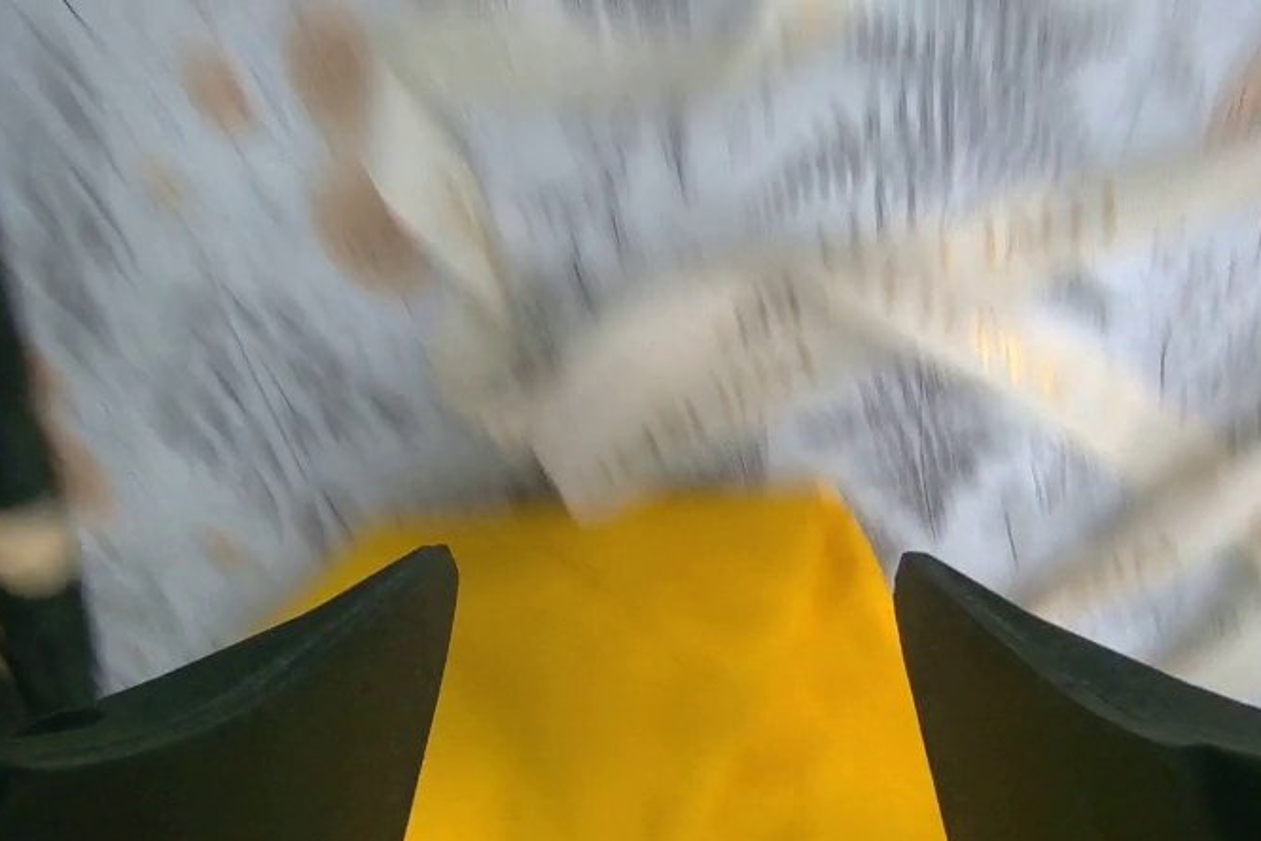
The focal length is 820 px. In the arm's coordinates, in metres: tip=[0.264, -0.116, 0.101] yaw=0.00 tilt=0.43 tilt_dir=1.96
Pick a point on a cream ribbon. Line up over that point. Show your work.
Cream ribbon: at (701, 358)
Spot straight below the gripper: (740, 375)
Gap right in the picture ≈ -0.011 m
Gap up in the picture ≈ 0.004 m
Picture right, in the arm's axes = (cos(yaw), sin(yaw)) = (cos(0.00), sin(0.00)) = (1.000, 0.000)
Picture up, in the arm's axes = (-sin(yaw), cos(yaw)) = (0.000, 1.000)
Move = gap right × picture right + gap up × picture up = -0.011 × (1.000, 0.000) + 0.004 × (0.000, 1.000) = (-0.011, 0.004) m
Target = tip + move = (0.264, -0.116) + (-0.011, 0.004) = (0.253, -0.112) m
Distance to move = √((-0.011)² + 0.004²) = 0.012 m
Already lined up (within 0.02 m)? 0.012 < 0.02, so yes
